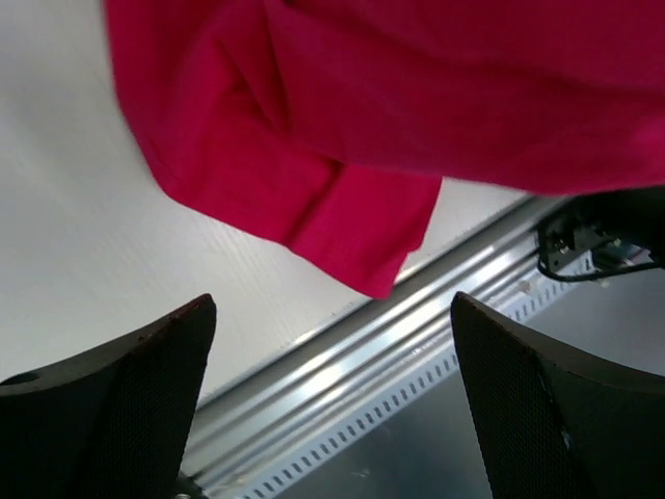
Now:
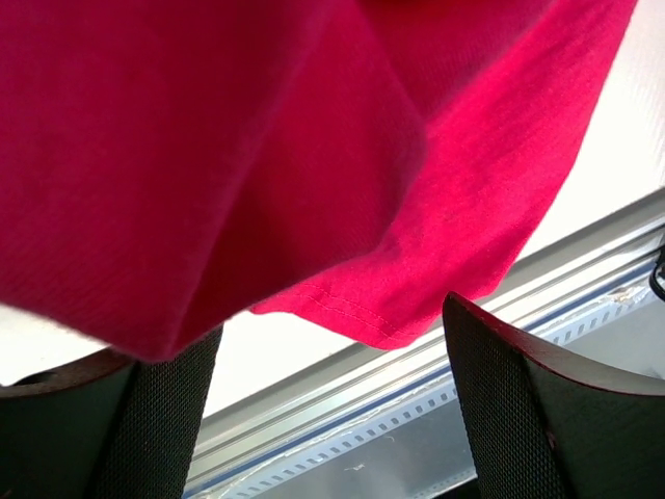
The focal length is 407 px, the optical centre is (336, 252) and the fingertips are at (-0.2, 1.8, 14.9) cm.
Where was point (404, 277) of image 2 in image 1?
[373, 237]
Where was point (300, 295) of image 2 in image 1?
[317, 248]
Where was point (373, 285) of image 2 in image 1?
[357, 243]
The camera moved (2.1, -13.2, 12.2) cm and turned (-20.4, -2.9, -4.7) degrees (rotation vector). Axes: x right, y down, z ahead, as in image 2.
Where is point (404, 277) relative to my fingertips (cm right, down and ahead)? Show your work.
Match in image 1: (373, 237)
Lens distortion: small
Without the rotation = (373, 237) rotated by (20.4, 2.9, 4.7) degrees = (405, 87)
Shift in y = 87 - 277 = -190 px
Pixels from centre = 87 - 252 = -165 px
Depth = (focal length * move down - pixels from centre * move ahead) / shift = (407 * (-13.2) - (-165) * 12.2) / (-190) = (-5372.4 - (-2013)) / (-190) = -3359.4 / (-190) = 17.7 cm
Right of the camera = (x - centre x) * depth / focal length = (404 - 336) * 17.7 / 407 = 3.0 cm
Down from the camera = (y - centre y) * depth / focal length = (277 - 252) * 17.7 / 407 = 1.1 cm
Offset = (right, down, depth) - fingertips = (3.0, 1.1, 17.7) - (-0.2, 1.8, 14.9) = (3.2, -0.7, 2.8) cm
Would closing now pinch that exact spot? no
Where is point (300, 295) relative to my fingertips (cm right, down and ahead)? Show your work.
Match in image 1: (317, 248)
Lens distortion: small
Without the rotation = (317, 248) rotated by (20.4, 2.9, 4.7) degrees = (344, 95)
Shift in y = 95 - 295 = -200 px
Pixels from centre = 95 - 252 = -157 px
Depth = (focal length * move down - pixels from centre * move ahead) / shift = (407 * (-13.2) - (-157) * 12.2) / (-200) = (-5372.4 - (-1915.4)) / (-200) = -3457 / (-200) = 17.3 cm
Right of the camera = (x - centre x) * depth / focal length = (300 - 336) * 17.3 / 407 = -1.5 cm
Down from the camera = (y - centre y) * depth / focal length = (295 - 252) * 17.3 / 407 = 1.8 cm
Offset = (right, down, depth) - fingertips = (-1.5, 1.8, 17.3) - (-0.2, 1.8, 14.9) = (-1.3, 0.0, 2.4) cm
Would closing now pinch that exact spot? maybe
